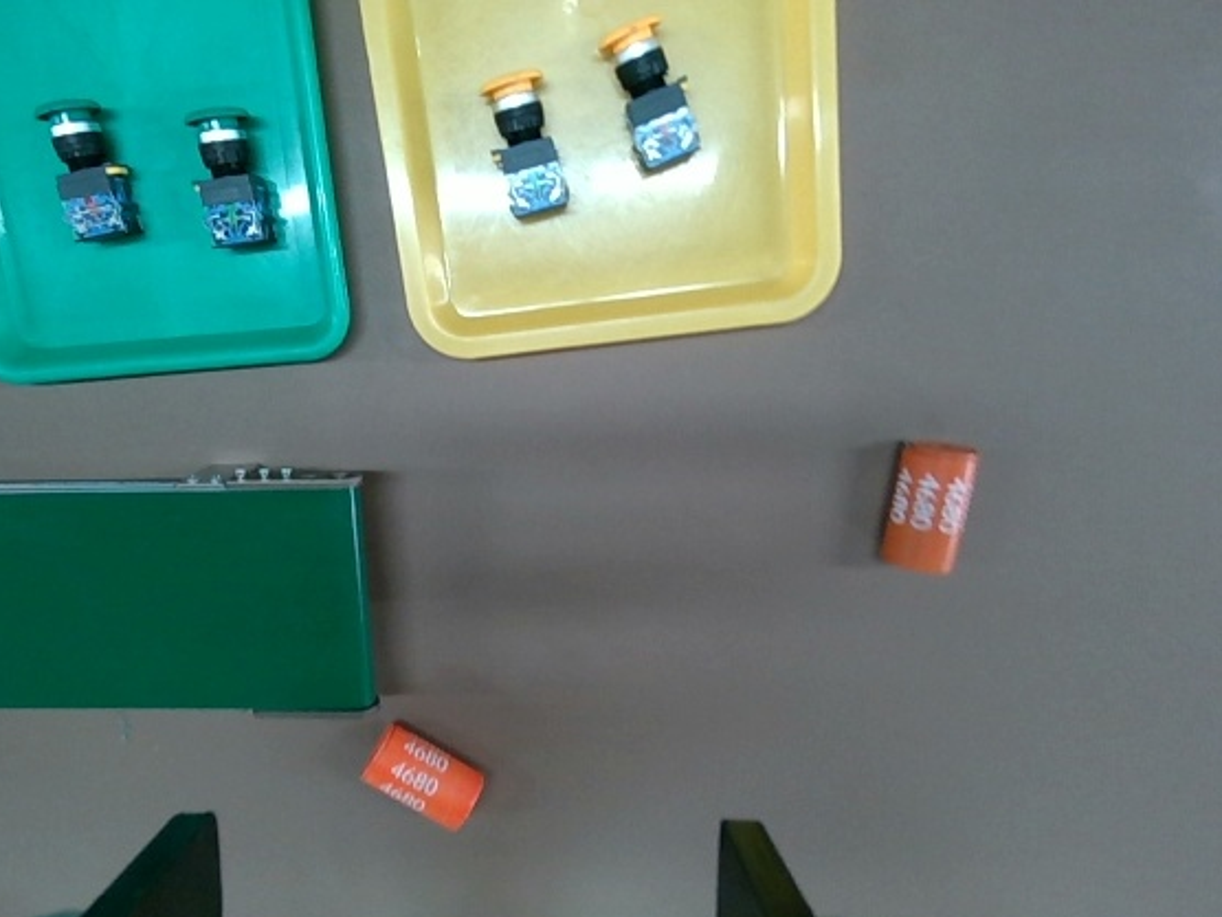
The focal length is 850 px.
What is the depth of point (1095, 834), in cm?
63.3
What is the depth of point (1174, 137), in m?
0.503
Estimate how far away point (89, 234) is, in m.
0.526
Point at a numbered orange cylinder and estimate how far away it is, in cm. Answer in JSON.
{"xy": [412, 770], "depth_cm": 61.6}
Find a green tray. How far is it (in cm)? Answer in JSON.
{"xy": [159, 302], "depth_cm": 56.2}
